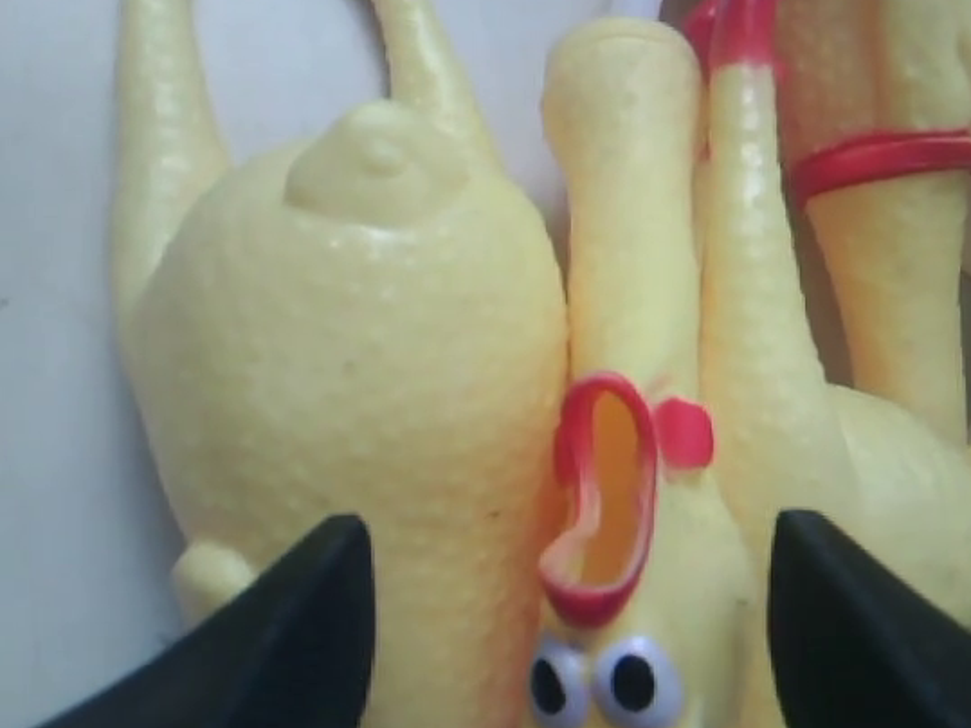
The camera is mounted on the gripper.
1. Distance from the jaw tips to the whole rubber chicken at pixel (343, 300) along the approach axis, in cm?
about 2.5 cm
2. What's the lateral misalignment of the whole rubber chicken at pixel (343, 300) relative to the jaws, in cm?
left 3.3 cm
3. What lateral offset do the fingertips have to make up to be aligned with the whole long-necked chicken at pixel (353, 339), in cm?
left 3.2 cm
4. If the hand keeps moving straight where it points, how far until the fingertips are level with the whole long-necked chicken at pixel (353, 339), in cm?
about 2.3 cm
5. In the gripper's own coordinates, how far up or down is the whole rubber chicken at pixel (343, 300) from its approach axis, in cm?
up 3.1 cm
